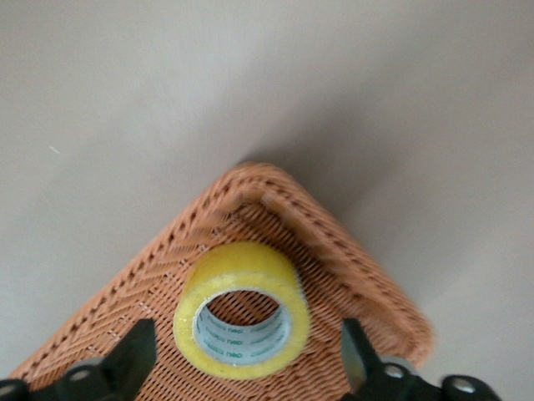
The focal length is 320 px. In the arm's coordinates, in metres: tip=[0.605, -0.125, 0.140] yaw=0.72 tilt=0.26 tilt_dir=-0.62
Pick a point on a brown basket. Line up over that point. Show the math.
Brown basket: at (254, 204)
Where the gripper would land: (248, 228)
Error right in the image ~ 0.006 m
Error up in the image ~ 0.022 m
Image right, in the arm's axes = (cos(yaw), sin(yaw)) = (cos(0.72), sin(0.72)) = (0.752, 0.659)
Image up, in the arm's axes = (-sin(yaw), cos(yaw)) = (-0.659, 0.752)
Move = error right * image right + error up * image up = 0.006 * (0.752, 0.659) + 0.022 * (-0.659, 0.752) = (-0.010, 0.020) m
New position = tip + move = (0.605, -0.125) + (-0.010, 0.020) = (0.595, -0.105) m
Distance to move = sqrt((-0.010)**2 + 0.020**2) = 0.022 m
Already lined up (within 0.02 m)? 0.022 >= 0.02, so no
